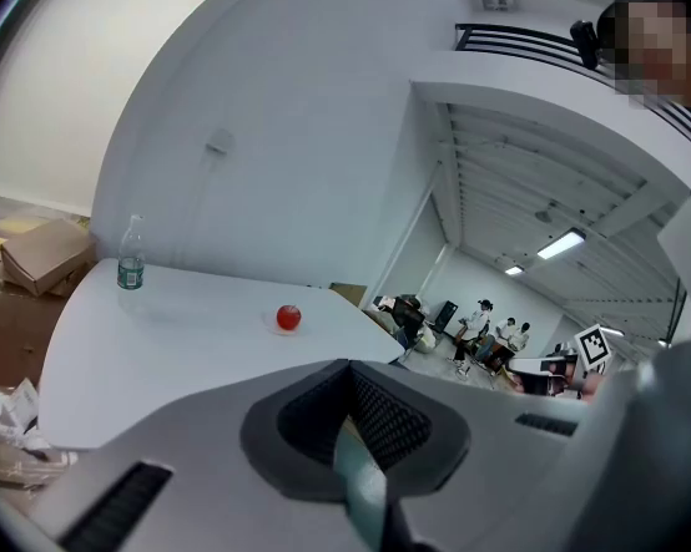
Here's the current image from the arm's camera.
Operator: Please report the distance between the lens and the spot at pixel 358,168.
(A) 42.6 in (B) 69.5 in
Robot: A
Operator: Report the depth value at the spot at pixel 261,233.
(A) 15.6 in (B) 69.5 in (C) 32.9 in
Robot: C
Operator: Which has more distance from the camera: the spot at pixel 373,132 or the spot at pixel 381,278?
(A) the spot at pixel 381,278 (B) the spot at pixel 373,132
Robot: A
